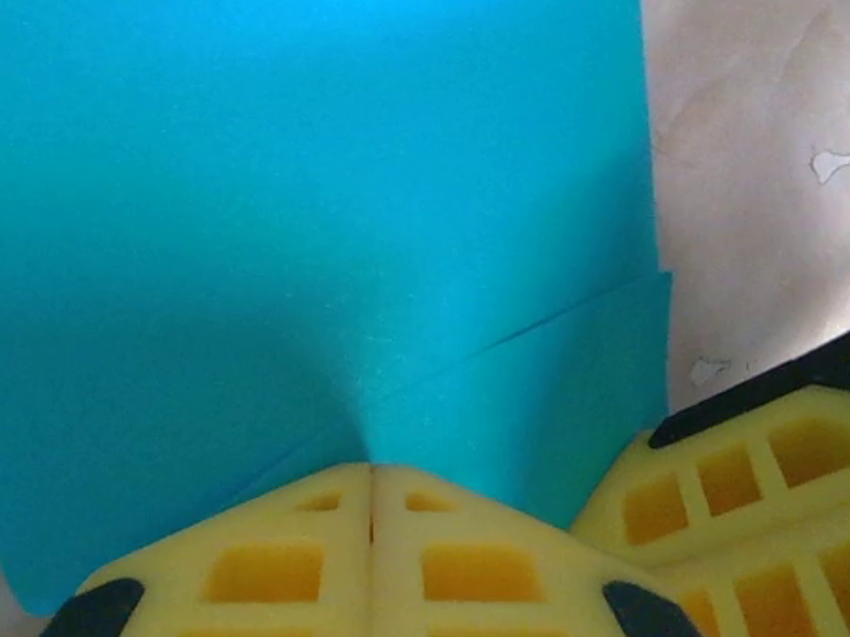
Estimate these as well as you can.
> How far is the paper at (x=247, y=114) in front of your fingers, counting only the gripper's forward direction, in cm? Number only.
0.9
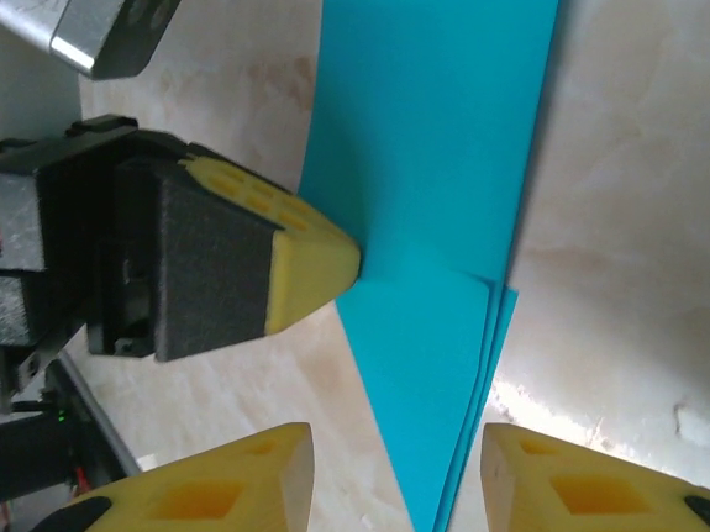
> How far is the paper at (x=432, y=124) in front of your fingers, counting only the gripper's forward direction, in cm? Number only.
8.5
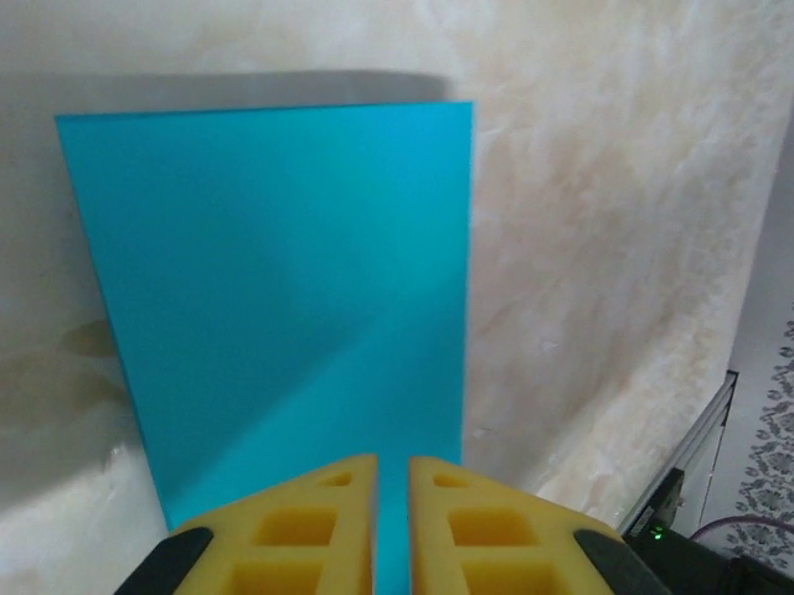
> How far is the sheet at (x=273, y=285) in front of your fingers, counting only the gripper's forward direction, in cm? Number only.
2.1
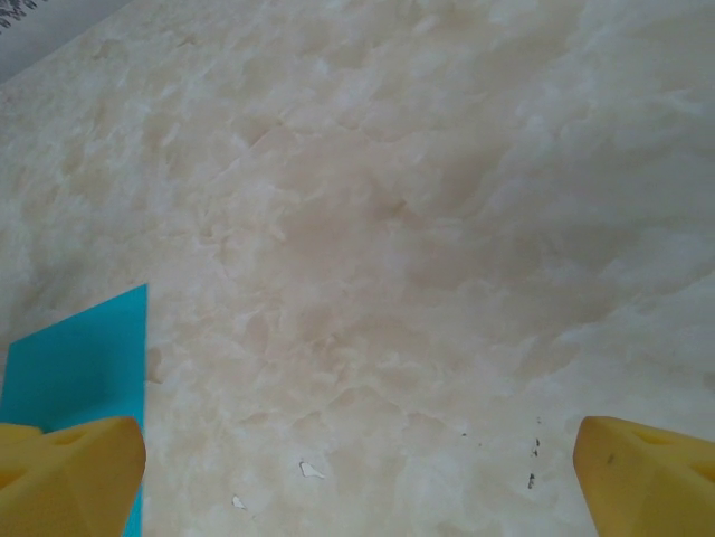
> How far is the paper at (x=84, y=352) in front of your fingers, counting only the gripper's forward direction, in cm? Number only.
22.9
